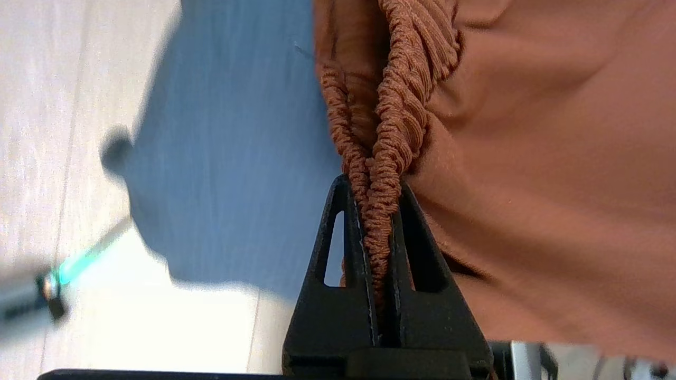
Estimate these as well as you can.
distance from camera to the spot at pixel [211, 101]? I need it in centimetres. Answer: Maybe 18.6 cm.
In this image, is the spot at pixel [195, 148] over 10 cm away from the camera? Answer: yes
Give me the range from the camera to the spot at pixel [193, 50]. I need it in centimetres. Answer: Close to 17.8 cm.
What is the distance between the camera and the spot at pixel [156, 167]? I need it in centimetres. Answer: Roughly 20.3 cm.
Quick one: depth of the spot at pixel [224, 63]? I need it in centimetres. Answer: Approximately 17.8 cm.
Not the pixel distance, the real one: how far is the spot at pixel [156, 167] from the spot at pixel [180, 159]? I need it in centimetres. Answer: The distance is about 1.7 cm.
